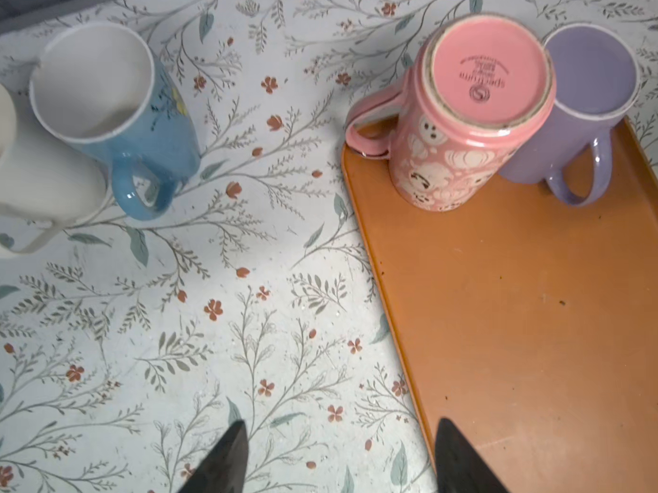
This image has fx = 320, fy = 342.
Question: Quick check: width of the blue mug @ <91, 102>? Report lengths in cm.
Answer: It's about 7.4 centimetres across.

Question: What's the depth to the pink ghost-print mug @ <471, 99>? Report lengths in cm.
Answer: Maybe 19.0 centimetres.

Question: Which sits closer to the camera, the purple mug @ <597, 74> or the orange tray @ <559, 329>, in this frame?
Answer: The purple mug, by the look of it.

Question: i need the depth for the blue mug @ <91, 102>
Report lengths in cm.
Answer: Roughly 24.9 centimetres.

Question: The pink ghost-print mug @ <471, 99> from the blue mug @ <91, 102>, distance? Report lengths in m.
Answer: About 0.279 metres, straight-line.

